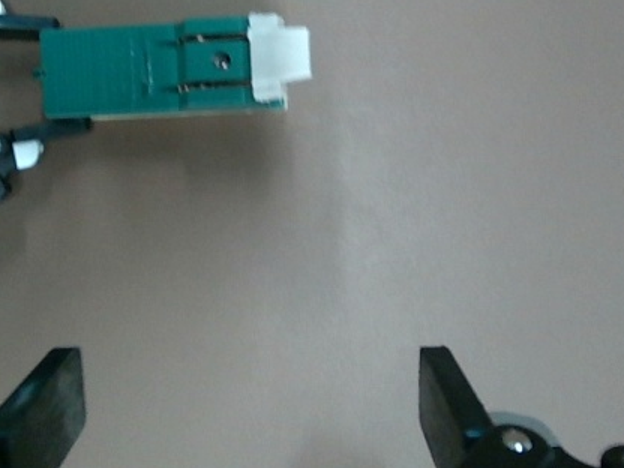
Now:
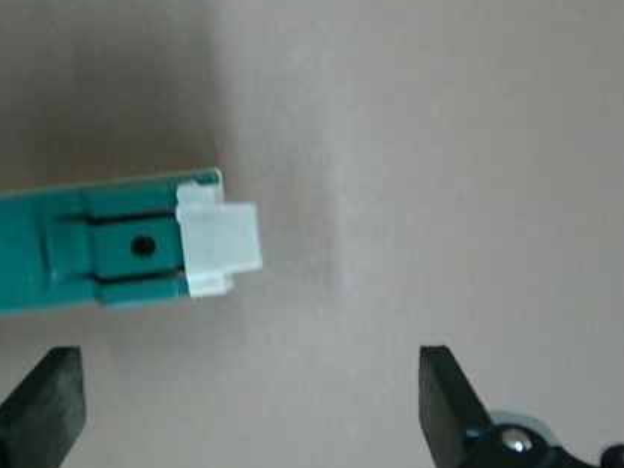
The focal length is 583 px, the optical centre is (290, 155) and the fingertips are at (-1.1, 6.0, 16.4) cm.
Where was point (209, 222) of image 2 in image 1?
[272, 41]
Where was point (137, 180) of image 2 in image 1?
[217, 15]
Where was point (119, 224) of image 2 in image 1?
[204, 41]
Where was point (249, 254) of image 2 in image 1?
[302, 66]
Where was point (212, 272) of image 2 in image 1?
[272, 79]
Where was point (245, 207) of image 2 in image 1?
[300, 30]
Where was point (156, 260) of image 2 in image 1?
[230, 71]
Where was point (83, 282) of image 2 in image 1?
[171, 93]
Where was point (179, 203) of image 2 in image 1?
[250, 26]
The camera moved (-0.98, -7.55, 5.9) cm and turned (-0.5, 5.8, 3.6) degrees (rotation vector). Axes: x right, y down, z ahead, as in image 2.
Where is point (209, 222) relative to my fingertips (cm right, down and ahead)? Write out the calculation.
Match in image 1: (272, 41)
Lens distortion: small
Without the rotation = (272, 41) rotated by (0.5, -5.8, -3.6) degrees = (205, 38)
Shift in y = 38 − 222 = -184 px
Pixels from centre = 38 − 155 = -117 px
Depth = (focal length × move down − pixels from centre × move ahead) ÷ shift = (583 × (-7.55) − (-117) × 5.9) ÷ (-184) = (-4401.65 − (-690.3)) ÷ (-184) = -3711.35 ÷ (-184) = 20.2 cm
Right of the camera = (x − centre x) × depth ÷ focal length = (209 − 290) × 20.2 ÷ 583 = -2.8 cm
Down from the camera = (y − centre y) × depth ÷ focal length = (222 − 155) × 20.2 ÷ 583 = 2.3 cm
Offset = (right, down, depth) − fingertips = (-2.8, 2.3, 20.2) − (-1.1, 6.0, 16.4) = (-1.7, -3.7, 3.8) cm
Between the fingers? no
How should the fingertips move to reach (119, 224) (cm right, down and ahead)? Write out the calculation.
Match in image 1: (204, 41)
Lens distortion: small
Without the rotation = (204, 41) rotated by (0.5, -5.8, -3.6) degrees = (135, 41)
Shift in y = 41 − 224 = -183 px
Pixels from centre = 41 − 155 = -114 px
Depth = (focal length × move down − pixels from centre × move ahead) ÷ shift = (583 × (-7.55) − (-114) × 5.9) ÷ (-183) = (-4401.65 − (-672.6)) ÷ (-183) = -3729.05 ÷ (-183) = 20.4 cm
Right of the camera = (x − centre x) × depth ÷ focal length = (119 − 290) × 20.4 ÷ 583 = -6.0 cm
Down from the camera = (y − centre y) × depth ÷ focal length = (224 − 155) × 20.4 ÷ 583 = 2.4 cm
Offset = (right, down, depth) − fingertips = (-6.0, 2.4, 20.4) − (-1.1, 6.0, 16.4) = (-4.9, -3.6, 4.0) cm
Between the fingers? no
